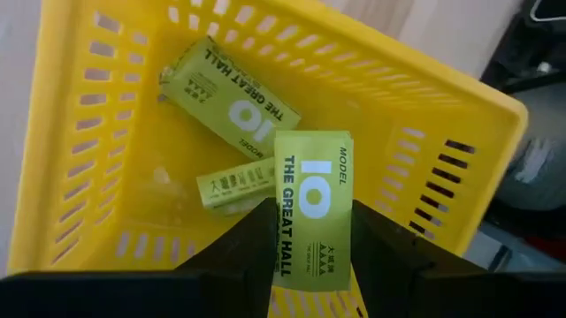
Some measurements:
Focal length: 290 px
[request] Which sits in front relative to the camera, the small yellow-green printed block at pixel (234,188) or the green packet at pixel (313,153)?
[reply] Between the small yellow-green printed block at pixel (234,188) and the green packet at pixel (313,153), the one closer to the camera is the green packet.
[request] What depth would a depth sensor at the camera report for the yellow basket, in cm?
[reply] From the viewpoint of this photo, the yellow basket is 11.7 cm away.
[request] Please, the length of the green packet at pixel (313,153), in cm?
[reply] Judging from the image, the green packet at pixel (313,153) is about 5.2 cm long.
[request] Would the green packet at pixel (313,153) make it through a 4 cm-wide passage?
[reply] yes
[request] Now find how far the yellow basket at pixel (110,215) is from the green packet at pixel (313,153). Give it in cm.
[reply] The estimated distance from the yellow basket at pixel (110,215) to the green packet at pixel (313,153) is 8.7 cm.
